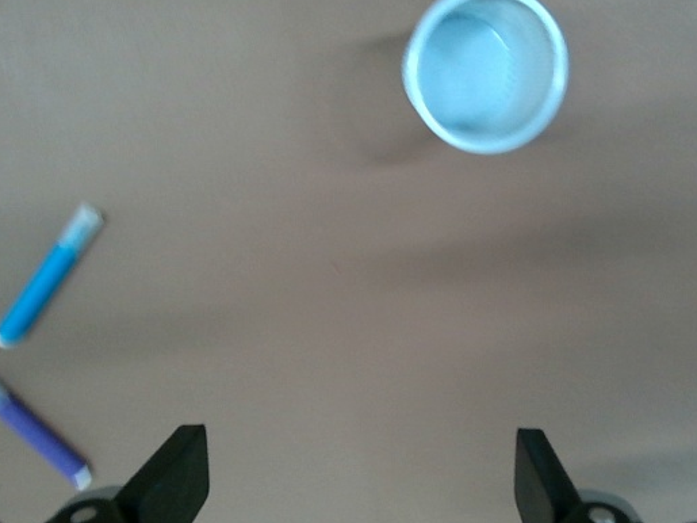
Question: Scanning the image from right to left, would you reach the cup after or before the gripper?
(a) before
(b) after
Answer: a

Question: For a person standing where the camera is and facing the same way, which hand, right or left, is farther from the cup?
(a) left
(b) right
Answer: a

